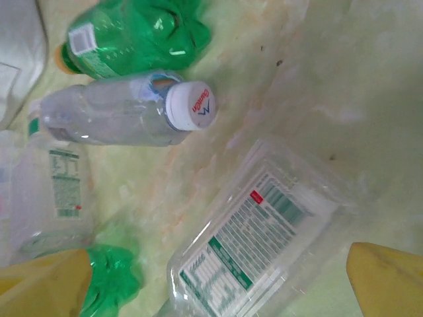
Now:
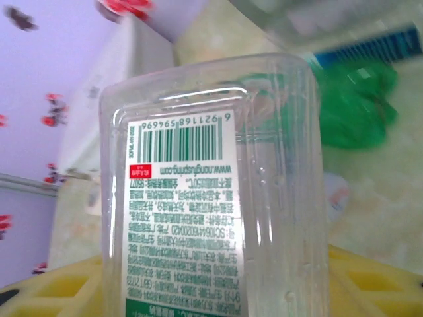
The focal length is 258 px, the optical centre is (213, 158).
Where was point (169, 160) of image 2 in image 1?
moved
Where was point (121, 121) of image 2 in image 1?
moved
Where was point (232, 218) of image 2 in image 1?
moved
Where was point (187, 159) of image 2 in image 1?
moved
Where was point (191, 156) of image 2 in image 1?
moved
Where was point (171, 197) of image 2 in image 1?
moved
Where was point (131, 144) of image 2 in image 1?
moved
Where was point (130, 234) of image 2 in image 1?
moved
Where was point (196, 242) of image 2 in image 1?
moved
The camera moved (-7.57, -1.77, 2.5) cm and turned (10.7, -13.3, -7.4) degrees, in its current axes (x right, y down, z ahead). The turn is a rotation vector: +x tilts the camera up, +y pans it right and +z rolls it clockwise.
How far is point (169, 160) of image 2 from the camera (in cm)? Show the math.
Match in image 1: it moved, so can't triangulate
Estimated depth ≈ 6.3 cm
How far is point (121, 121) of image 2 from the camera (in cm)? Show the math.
Match in image 1: it moved, so can't triangulate
Estimated depth ≈ 7.0 cm
